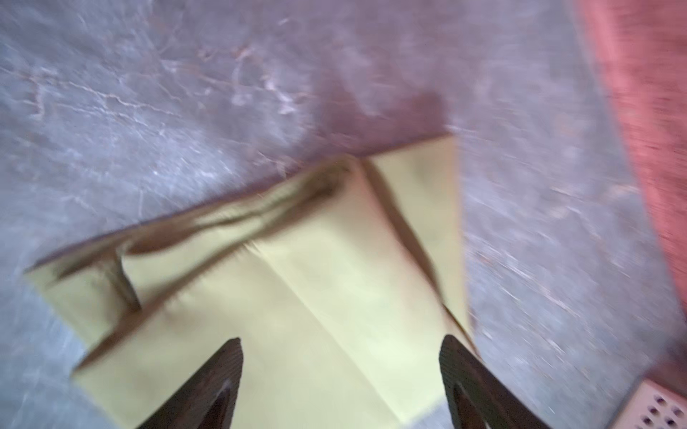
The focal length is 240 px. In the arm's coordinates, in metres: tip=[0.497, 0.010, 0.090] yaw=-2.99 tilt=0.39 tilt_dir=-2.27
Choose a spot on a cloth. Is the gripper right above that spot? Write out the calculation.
Cloth: at (363, 294)
Going straight down, the gripper lands at: (316, 284)
Offset right in the picture ≈ 0.027 m
Offset up in the picture ≈ -0.005 m
Picture right, in the arm's axes = (cos(yaw), sin(yaw)) = (cos(-2.99), sin(-2.99)) = (-0.989, -0.151)
Picture up, in the arm's axes = (-sin(yaw), cos(yaw)) = (0.151, -0.989)
Move = offset right × picture right + offset up × picture up = 0.027 × (-0.989, -0.151) + (-0.005) × (0.151, -0.989) = (-0.027, 0.001) m
Goal = tip + move = (0.497, 0.010) + (-0.027, 0.001) = (0.470, 0.011) m
Distance to move = √((-0.027)² + 0.001²) = 0.027 m
Lined up (within 0.02 m)? 0.027 ≥ 0.02, so no
